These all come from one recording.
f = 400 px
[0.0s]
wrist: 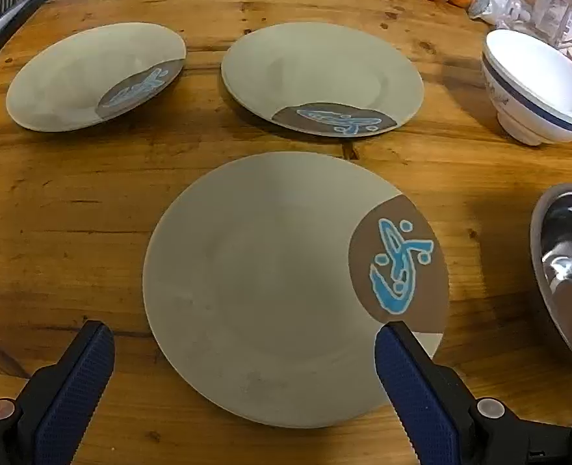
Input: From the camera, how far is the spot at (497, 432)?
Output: 6.8 cm
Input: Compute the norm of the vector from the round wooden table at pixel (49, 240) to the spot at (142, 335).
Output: 8.4 cm
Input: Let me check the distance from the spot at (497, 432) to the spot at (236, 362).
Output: 12.1 cm
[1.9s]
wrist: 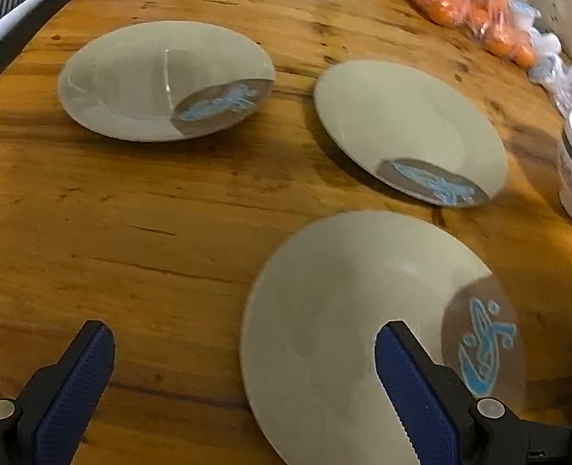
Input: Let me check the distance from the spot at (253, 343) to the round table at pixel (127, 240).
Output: 8.5 cm
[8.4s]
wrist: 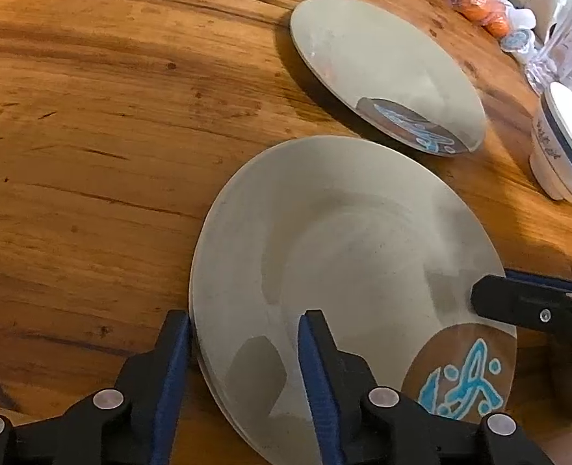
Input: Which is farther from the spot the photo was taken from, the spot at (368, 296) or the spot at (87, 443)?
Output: the spot at (368, 296)
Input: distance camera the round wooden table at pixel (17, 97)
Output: 15.2 cm
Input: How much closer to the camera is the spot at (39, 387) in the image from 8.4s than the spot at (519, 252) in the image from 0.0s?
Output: 11.2 cm
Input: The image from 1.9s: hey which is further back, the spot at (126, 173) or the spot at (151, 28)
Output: the spot at (151, 28)
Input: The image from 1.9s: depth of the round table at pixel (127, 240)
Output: 19.2 cm
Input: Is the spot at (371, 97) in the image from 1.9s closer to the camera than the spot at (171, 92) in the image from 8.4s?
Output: no
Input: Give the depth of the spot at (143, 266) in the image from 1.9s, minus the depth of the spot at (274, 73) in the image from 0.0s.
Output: -9.6 cm
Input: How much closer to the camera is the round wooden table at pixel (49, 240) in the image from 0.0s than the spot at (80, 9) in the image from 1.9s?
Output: 12.1 cm
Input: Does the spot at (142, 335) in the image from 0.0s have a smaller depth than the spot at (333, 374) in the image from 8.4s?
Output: no
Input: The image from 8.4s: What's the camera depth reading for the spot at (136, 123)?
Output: 17.0 cm
